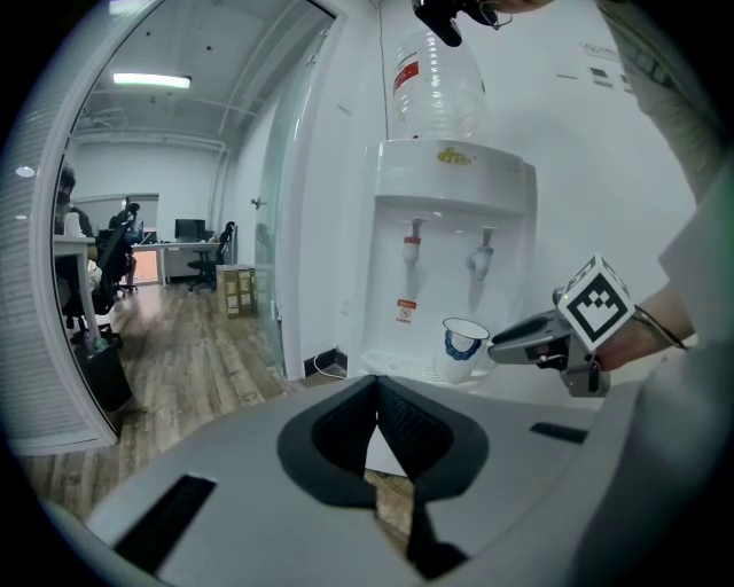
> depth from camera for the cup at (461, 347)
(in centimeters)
23.3
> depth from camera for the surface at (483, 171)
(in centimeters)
20.5
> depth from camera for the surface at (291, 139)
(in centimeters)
56.2
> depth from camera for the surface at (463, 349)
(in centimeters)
23.2
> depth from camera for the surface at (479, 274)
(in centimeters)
23.2
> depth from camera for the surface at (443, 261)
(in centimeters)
27.9
